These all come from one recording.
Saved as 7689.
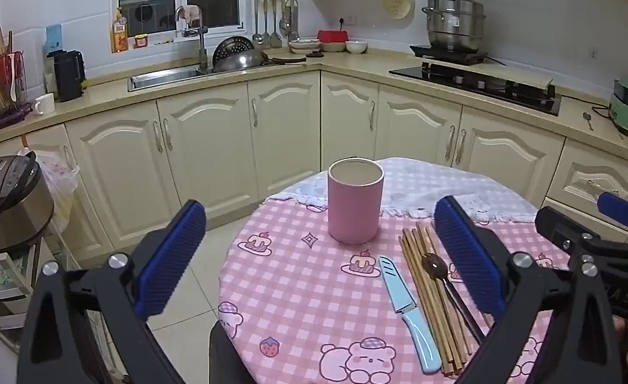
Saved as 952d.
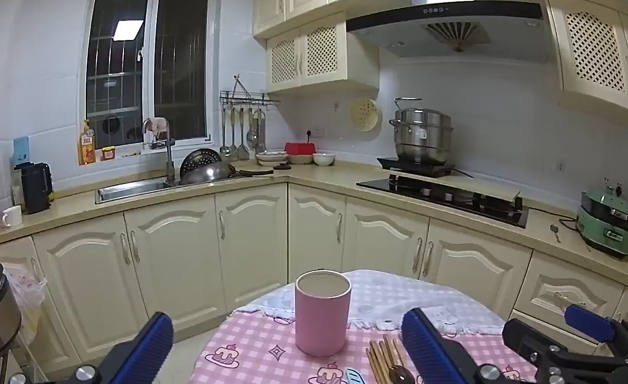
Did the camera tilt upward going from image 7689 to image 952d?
yes
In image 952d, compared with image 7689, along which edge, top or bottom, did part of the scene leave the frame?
bottom
